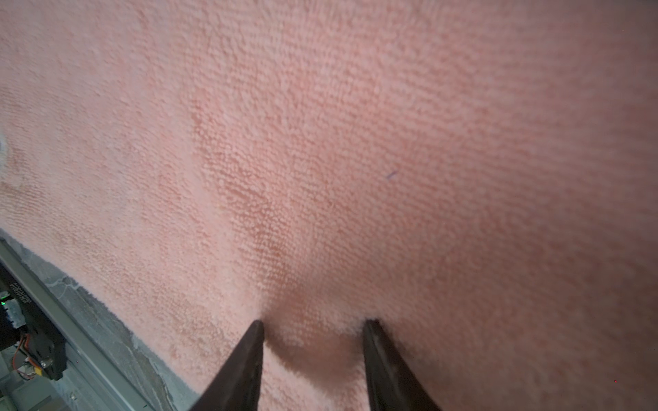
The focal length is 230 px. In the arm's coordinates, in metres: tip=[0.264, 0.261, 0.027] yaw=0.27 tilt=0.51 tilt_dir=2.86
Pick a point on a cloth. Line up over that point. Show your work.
Cloth: at (309, 166)
Going straight down, the gripper lands at: (314, 327)
Gap right in the picture ≈ 0.002 m
Gap up in the picture ≈ 0.063 m
Picture right, in the arm's axes = (cos(yaw), sin(yaw)) = (cos(0.27), sin(0.27)) = (0.964, 0.267)
Picture up, in the arm's axes = (-sin(yaw), cos(yaw)) = (-0.267, 0.964)
Move = gap right × picture right + gap up × picture up = 0.002 × (0.964, 0.267) + 0.063 × (-0.267, 0.964) = (-0.015, 0.061) m
Goal = tip + move = (0.264, 0.261) + (-0.015, 0.061) = (0.249, 0.322) m
Length of the move = √((-0.015)² + 0.061²) = 0.063 m
Lined up before moving (within 0.02 m)? 0.063 ≥ 0.02, so no
